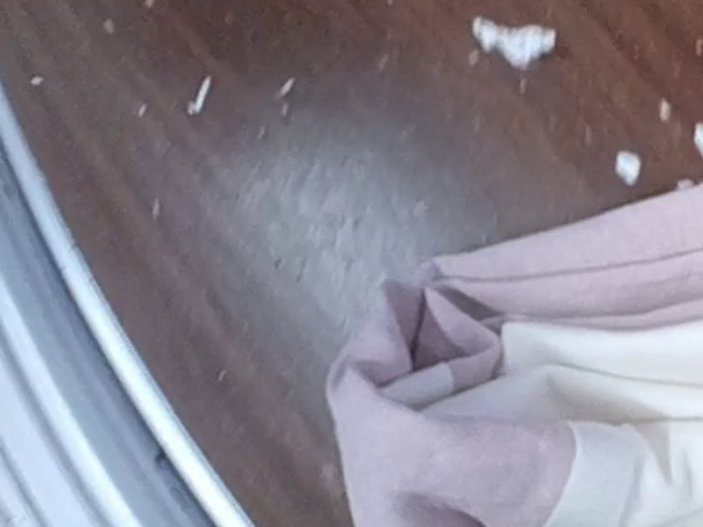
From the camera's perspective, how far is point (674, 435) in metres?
0.074

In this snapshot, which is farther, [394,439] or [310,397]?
[310,397]

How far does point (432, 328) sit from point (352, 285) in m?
0.021

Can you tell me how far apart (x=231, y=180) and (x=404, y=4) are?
48 mm

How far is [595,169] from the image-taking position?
0.092 m

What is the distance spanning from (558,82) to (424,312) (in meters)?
0.044

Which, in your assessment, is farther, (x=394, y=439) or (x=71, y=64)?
(x=71, y=64)

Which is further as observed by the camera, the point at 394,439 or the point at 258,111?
the point at 258,111

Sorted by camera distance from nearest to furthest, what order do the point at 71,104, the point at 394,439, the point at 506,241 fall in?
the point at 394,439 < the point at 506,241 < the point at 71,104

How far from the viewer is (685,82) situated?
8.5 centimetres

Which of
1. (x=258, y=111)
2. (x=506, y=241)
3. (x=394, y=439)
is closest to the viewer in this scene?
(x=394, y=439)

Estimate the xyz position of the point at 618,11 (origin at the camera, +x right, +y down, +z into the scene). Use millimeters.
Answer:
(43, -42, 89)

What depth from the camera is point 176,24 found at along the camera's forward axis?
0.129 metres

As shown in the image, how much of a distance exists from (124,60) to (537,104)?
0.321ft

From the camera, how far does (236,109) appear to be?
4.81 inches

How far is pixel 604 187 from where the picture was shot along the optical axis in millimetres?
91

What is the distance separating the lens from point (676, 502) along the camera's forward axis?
0.239 feet

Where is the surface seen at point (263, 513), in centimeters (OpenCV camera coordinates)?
(-2.0, 5.3, 12.3)

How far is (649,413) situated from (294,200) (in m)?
0.073

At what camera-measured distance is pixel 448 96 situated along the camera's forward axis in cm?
10.2

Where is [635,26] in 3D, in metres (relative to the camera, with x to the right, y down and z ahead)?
(0.045, -0.040, 0.088)

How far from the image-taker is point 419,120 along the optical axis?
0.105 meters

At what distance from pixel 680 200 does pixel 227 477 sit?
0.343ft
